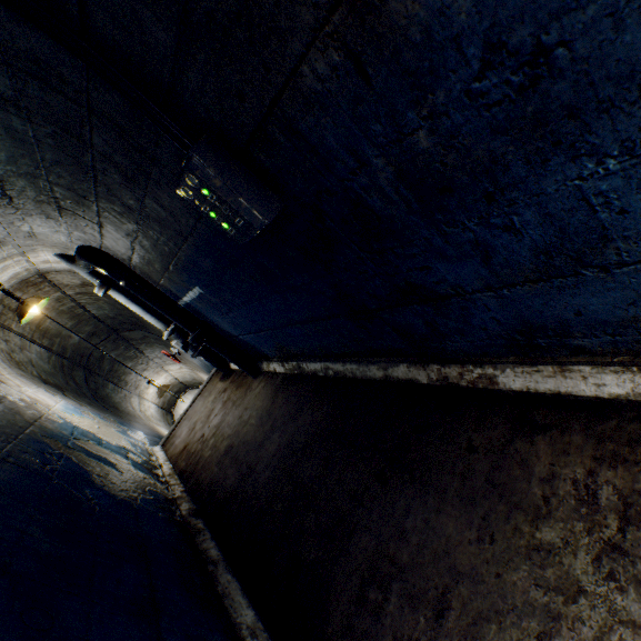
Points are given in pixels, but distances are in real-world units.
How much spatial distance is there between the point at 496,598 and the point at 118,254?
4072 mm

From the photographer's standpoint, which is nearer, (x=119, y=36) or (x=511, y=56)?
(x=511, y=56)

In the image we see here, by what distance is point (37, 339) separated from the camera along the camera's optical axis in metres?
5.75

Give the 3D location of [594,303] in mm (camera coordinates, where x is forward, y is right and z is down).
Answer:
(1130, 886, -55)

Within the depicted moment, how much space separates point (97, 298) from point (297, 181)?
19.9ft

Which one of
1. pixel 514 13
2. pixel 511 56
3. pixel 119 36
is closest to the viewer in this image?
pixel 514 13

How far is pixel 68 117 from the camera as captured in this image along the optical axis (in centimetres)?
182

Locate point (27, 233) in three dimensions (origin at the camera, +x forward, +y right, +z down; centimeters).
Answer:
(372, -303, -90)

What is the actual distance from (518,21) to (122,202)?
254 cm

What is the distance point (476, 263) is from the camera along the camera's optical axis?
125 cm

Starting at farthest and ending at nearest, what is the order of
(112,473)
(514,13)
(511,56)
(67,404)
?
(67,404), (112,473), (511,56), (514,13)

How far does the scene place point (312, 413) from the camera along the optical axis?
9.72 feet

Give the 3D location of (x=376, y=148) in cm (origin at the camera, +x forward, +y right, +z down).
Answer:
(108, 17, -53)

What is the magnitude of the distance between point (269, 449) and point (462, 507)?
1947 millimetres

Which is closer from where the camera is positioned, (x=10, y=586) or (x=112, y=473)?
(x=10, y=586)

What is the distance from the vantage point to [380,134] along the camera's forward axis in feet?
3.38

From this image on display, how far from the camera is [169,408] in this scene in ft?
34.8

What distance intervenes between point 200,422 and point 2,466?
121 inches

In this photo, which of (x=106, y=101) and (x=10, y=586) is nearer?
(x=10, y=586)

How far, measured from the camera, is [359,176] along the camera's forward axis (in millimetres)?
1201

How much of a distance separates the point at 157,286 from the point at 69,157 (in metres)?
1.95

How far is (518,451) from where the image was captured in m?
1.50

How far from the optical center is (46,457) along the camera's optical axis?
2688mm
